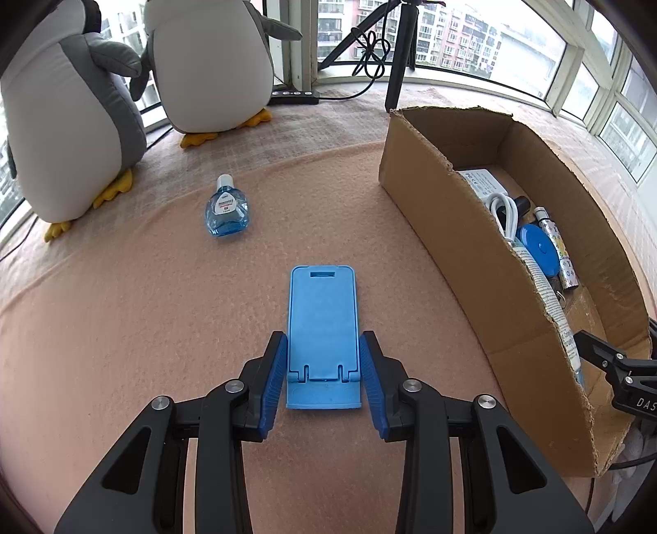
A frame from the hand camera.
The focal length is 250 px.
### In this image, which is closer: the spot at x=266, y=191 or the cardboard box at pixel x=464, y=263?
the cardboard box at pixel x=464, y=263

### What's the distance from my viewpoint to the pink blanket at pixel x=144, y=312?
roughly 12.7 cm

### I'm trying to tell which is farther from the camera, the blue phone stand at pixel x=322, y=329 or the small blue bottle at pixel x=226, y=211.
the small blue bottle

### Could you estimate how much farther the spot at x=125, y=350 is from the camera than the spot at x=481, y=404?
roughly 5.3 cm

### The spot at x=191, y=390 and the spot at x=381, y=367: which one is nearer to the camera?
the spot at x=381, y=367

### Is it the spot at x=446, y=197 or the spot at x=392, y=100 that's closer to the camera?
the spot at x=446, y=197

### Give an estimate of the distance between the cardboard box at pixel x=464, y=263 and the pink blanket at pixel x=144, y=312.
roughly 18.6 cm

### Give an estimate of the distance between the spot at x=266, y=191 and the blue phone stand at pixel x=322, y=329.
roughly 10.8 cm

